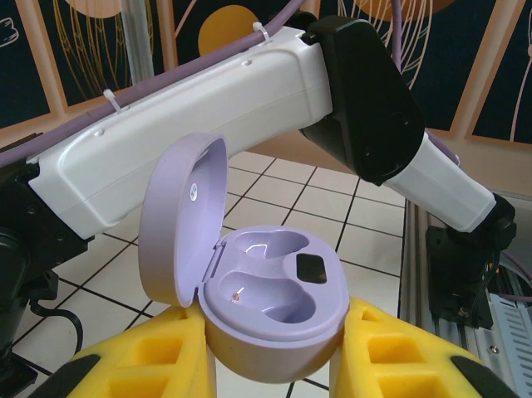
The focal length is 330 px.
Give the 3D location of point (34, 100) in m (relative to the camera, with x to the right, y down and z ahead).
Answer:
(-0.446, -0.196, 0.631)

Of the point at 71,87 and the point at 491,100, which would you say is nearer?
the point at 491,100

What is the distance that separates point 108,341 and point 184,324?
1.6 cm

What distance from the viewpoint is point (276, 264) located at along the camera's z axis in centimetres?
9.7

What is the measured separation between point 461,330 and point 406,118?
32.1 centimetres

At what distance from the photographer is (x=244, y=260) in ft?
0.32

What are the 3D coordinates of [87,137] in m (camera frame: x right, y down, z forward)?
(-0.098, -0.035, 0.181)

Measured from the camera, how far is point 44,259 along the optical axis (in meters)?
0.19

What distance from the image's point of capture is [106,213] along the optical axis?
0.635 ft

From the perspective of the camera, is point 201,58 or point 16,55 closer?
point 201,58

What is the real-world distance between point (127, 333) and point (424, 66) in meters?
0.73

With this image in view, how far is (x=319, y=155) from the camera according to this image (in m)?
0.81

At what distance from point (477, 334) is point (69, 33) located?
0.88m

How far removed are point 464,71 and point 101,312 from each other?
737 mm

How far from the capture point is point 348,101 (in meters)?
0.20

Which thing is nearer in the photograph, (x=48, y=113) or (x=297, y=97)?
(x=297, y=97)

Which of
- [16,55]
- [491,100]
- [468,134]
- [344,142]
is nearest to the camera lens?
[344,142]

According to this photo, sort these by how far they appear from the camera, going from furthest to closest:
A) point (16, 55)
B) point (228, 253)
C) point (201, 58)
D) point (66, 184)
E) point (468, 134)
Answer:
point (468, 134) → point (16, 55) → point (201, 58) → point (66, 184) → point (228, 253)

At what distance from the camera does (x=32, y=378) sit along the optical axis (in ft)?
0.92

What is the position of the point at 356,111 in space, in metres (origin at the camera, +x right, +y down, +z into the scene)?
(0.058, -0.056, 0.206)

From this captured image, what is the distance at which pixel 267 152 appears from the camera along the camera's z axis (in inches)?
33.96

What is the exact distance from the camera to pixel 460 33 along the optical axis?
1.969 ft
